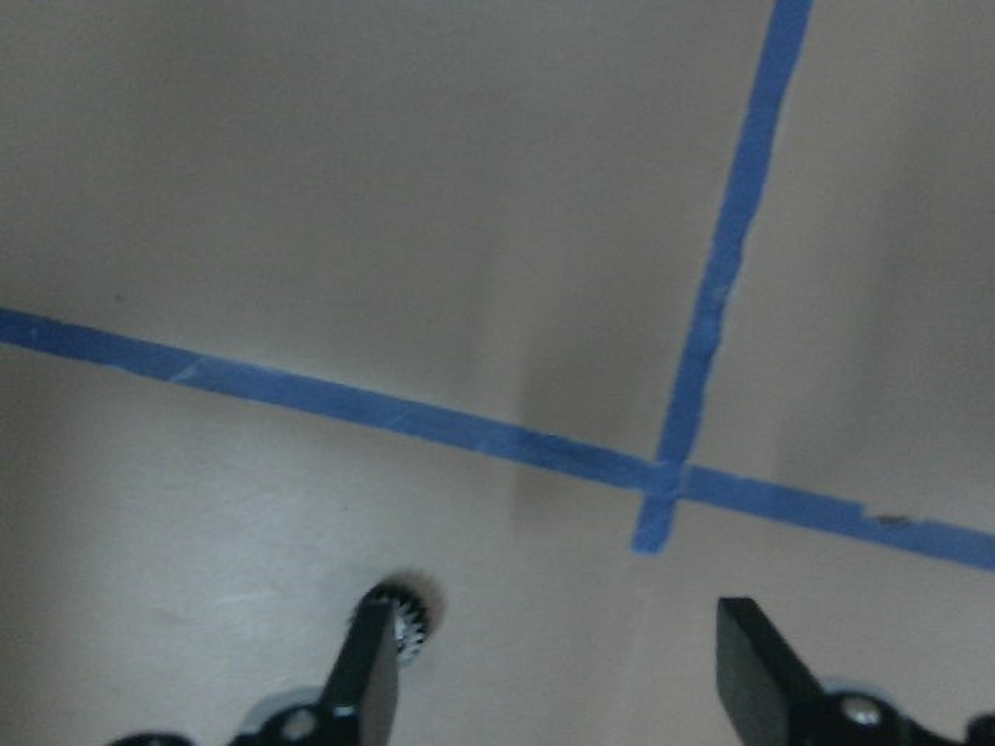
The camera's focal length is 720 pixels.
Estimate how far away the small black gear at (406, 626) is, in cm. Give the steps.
Actual size ≈ 2.3 cm
Opposite edges: (381, 584), (421, 649)
Size in pixels = √((421 − 381)² + (649 − 584)²) = 76 px
Depth = focal length × actual size / size in pixels = 720 × 2.3 / 76 = 21.8 cm
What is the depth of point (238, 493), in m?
0.22
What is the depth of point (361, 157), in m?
0.21
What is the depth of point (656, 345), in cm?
21.3
